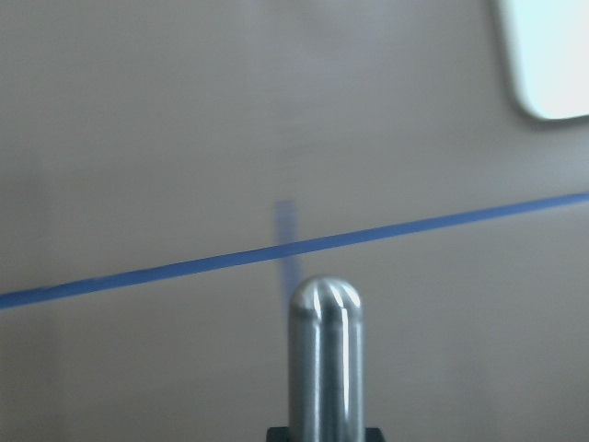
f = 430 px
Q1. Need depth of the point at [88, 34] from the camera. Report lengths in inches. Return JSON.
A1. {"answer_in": 12}

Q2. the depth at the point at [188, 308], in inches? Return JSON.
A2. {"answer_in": 12}

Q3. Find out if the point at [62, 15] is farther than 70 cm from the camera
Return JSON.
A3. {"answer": false}

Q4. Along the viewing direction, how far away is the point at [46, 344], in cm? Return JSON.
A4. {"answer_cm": 29}

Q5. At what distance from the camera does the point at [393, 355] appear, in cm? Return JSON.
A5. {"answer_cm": 36}

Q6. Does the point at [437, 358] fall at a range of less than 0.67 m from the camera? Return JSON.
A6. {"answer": true}

